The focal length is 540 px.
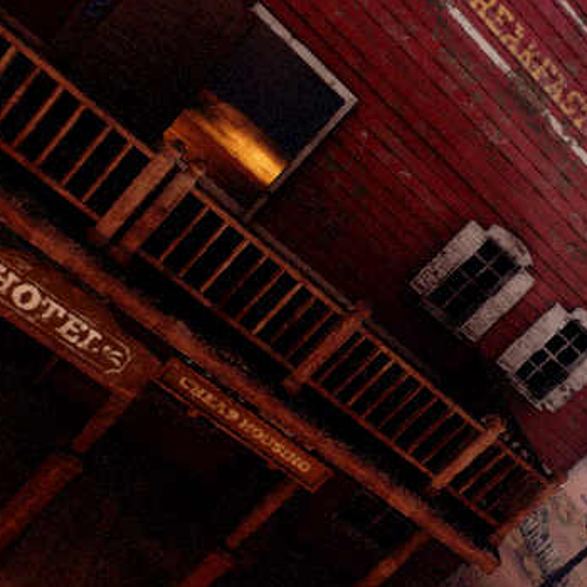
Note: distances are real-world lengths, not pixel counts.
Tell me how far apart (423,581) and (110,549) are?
573 cm

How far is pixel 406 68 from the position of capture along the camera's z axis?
22.8 feet

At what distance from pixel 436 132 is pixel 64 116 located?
15.2ft

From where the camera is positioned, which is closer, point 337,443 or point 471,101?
point 337,443

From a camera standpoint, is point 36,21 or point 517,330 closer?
point 36,21

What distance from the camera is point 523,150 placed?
721 cm

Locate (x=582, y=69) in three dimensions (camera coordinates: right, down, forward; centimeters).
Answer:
(405, -313, 676)

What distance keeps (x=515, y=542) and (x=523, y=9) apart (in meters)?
19.2

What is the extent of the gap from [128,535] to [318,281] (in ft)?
14.1

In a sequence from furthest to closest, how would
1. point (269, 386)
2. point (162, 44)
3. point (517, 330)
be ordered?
point (517, 330)
point (162, 44)
point (269, 386)

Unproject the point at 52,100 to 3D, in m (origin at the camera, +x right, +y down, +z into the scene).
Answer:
(-1.82, -1.52, 4.43)

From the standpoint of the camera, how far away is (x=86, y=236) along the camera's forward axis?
4.76 m

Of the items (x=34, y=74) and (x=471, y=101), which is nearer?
(x=34, y=74)

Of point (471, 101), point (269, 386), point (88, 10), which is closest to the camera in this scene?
point (269, 386)

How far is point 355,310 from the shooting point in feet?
16.1

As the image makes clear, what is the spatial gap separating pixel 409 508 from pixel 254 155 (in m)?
8.41

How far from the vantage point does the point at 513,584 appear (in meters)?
17.0

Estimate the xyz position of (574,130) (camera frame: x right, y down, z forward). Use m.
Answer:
(4.06, -2.36, 7.06)

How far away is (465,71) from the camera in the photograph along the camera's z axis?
6.90 meters

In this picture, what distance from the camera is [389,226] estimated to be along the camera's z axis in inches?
305

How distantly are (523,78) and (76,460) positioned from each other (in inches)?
281

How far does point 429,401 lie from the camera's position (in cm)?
523

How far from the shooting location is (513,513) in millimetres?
5621
